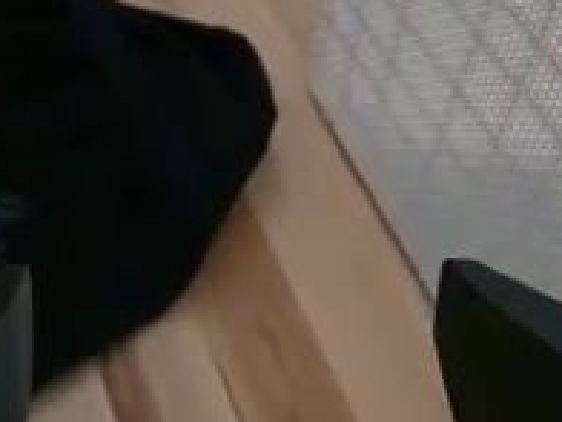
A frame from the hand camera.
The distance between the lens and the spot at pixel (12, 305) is 0.09 m.
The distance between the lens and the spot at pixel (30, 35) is 0.37 m.
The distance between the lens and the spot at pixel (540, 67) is 0.30 m.
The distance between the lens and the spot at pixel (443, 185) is 0.37 m.
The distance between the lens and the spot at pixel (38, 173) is 0.38 m.
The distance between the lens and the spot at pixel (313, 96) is 0.47 m.
